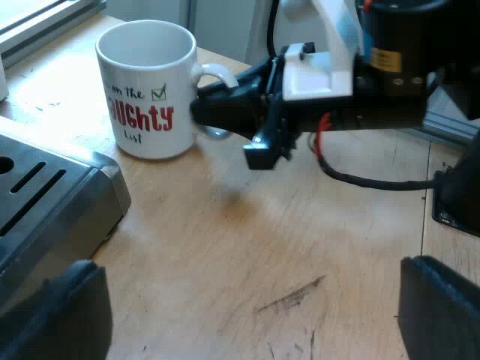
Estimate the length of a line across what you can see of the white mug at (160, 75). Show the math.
Actual size: about 10.4 cm
Endpoints: (112, 125), (195, 41)
Size in the image = sqrt((195 - 112)^2 + (125 - 41)^2) = 118 px
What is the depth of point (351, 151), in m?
0.495
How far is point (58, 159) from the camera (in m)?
0.326
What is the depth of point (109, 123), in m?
0.456
